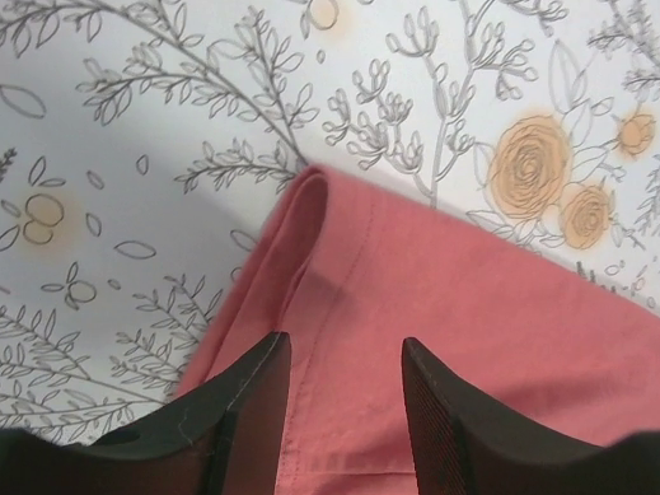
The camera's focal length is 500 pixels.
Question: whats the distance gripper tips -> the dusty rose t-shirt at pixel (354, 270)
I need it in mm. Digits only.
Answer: 25

